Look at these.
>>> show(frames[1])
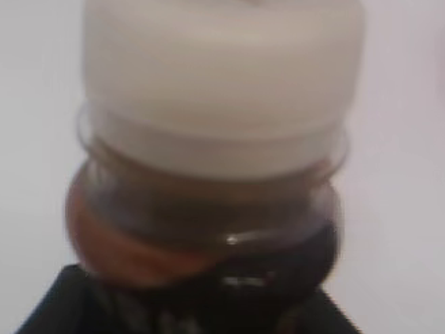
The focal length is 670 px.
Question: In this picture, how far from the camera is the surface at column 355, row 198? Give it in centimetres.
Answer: ~29.3cm.

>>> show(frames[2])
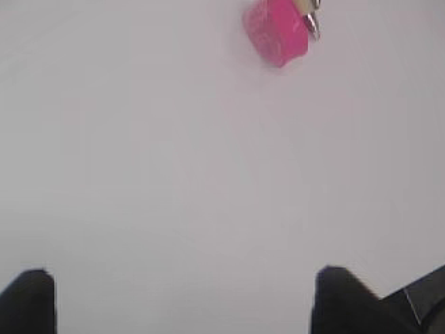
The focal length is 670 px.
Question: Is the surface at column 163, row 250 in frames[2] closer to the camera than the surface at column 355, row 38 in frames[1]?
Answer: No.

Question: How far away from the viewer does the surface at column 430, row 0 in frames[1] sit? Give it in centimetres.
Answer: ~30.1cm.

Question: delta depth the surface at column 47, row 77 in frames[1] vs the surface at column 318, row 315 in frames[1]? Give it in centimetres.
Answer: ~18.5cm.

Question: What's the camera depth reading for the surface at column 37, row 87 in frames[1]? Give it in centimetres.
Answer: ~28.5cm.

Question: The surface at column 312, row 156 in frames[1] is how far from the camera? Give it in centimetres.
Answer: ~29.5cm.

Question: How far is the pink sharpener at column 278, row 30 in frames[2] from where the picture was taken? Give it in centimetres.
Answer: ~36.2cm.

